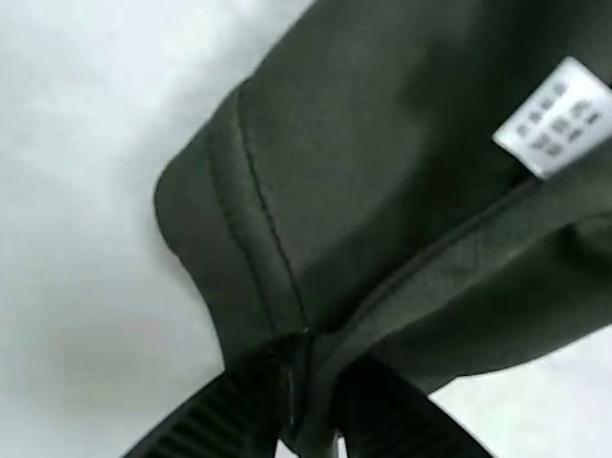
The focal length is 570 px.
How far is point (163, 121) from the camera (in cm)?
10.7
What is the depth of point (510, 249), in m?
0.107
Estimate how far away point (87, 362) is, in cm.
12.8
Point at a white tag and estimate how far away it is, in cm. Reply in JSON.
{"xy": [563, 119], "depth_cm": 10.0}
